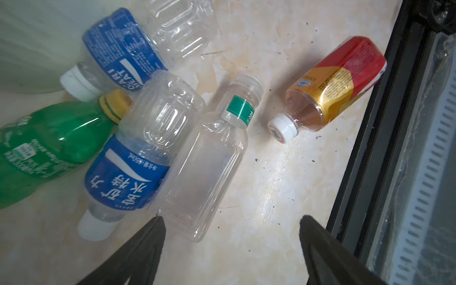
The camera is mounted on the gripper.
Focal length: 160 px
Say whether the arm needs to shift left or right to align with the green bottle. left
Distance of the yellow cap from the gripper fingertips in cm? ~14.9 cm
How far back from the lens is the green bottle in cm? ~13.6 cm
